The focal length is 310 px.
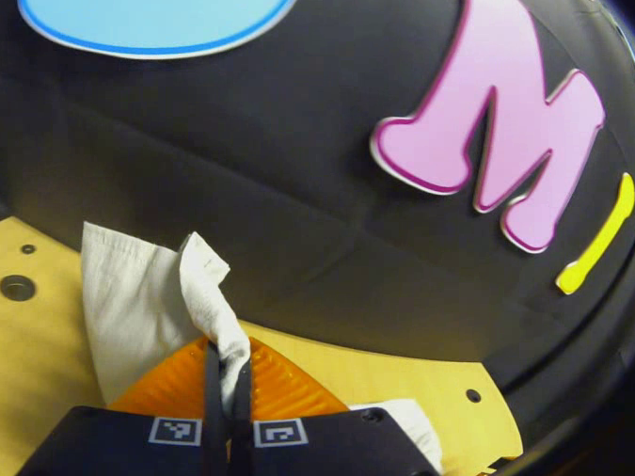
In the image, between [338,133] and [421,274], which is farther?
[421,274]

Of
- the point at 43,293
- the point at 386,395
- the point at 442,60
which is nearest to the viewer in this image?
the point at 442,60

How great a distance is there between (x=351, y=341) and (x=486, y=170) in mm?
344

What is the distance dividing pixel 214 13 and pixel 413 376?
65.6cm

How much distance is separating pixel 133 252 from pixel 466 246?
1.147ft

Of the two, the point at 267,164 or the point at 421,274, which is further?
the point at 421,274

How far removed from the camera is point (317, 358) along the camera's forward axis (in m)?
0.443

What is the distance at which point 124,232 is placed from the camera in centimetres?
30.5

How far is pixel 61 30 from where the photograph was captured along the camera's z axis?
0.435 feet

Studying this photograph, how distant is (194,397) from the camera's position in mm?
82

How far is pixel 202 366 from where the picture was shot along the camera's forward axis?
104mm

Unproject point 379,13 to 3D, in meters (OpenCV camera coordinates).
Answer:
(0.072, -0.208, 0.187)

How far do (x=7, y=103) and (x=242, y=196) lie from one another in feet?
1.036

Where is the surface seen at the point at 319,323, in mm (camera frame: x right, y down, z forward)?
(8, 141, 428)

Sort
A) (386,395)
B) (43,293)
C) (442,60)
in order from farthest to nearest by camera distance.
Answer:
(386,395), (43,293), (442,60)

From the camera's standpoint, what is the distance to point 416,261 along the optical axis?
1.152 ft

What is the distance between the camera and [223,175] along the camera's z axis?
0.863 feet

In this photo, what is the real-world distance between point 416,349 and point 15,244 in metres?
0.707

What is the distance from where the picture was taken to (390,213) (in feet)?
0.996

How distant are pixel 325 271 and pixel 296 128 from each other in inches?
7.42

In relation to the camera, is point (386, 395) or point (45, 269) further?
point (386, 395)

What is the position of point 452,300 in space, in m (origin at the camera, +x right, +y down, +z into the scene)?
(0.205, 0.106, 0.407)

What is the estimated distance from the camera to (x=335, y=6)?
0.588ft
